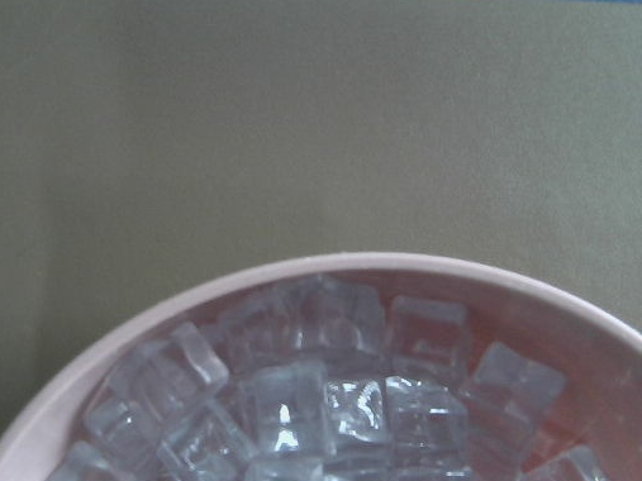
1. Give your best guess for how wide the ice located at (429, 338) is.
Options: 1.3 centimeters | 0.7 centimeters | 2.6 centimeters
2.6 centimeters
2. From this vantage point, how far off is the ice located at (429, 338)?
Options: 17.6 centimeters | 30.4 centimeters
17.6 centimeters
